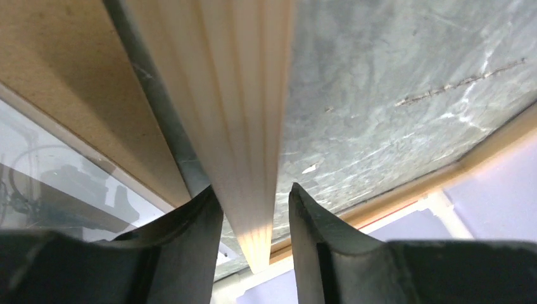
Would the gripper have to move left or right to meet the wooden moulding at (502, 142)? Right
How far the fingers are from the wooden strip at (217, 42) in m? 0.099 m
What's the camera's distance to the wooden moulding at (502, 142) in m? 0.326 m
